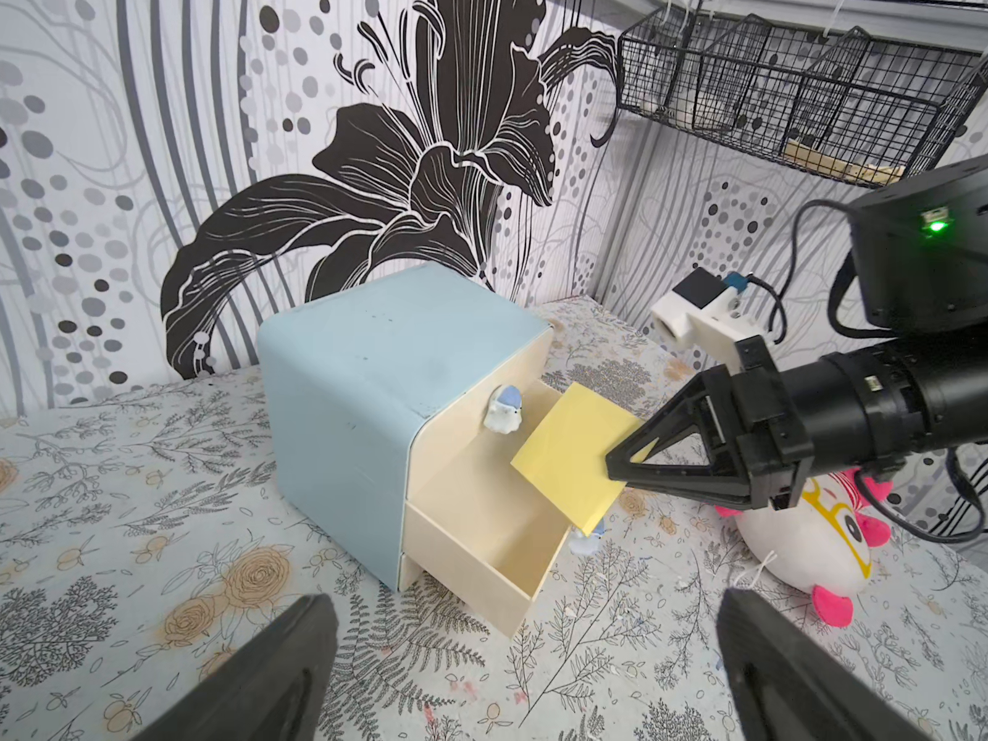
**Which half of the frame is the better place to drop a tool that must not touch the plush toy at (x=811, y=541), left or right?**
left

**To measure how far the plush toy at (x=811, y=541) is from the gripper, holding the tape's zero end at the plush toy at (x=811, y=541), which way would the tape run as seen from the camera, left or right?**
left

